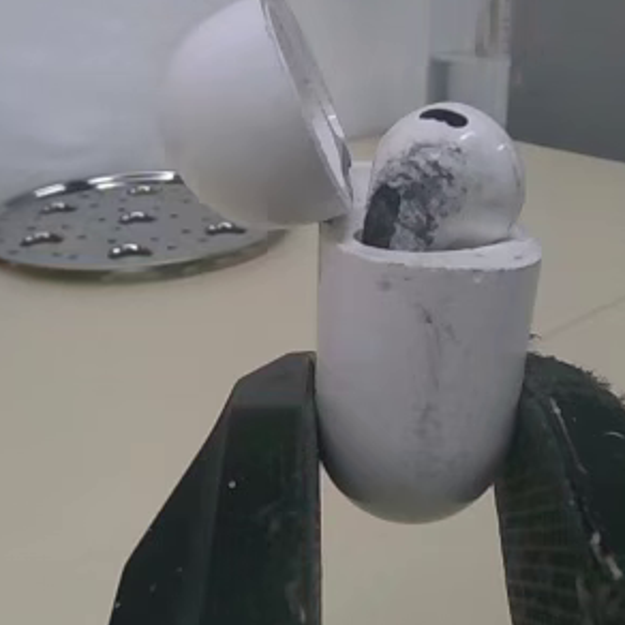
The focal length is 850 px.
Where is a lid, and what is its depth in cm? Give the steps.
Pixel: (253, 135)
Opposite edges: (209, 18), (284, 225)
Apparent span = sqrt((284 - 209)^2 + (225 - 18)^2) = 220 px
Real span ≈ 2.0 cm
Distance = focal length * real span / apparent span = 850 * 2.0 / 220 = 7.7 cm
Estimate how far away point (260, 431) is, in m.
0.075
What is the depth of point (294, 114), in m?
0.071
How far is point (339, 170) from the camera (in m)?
0.077
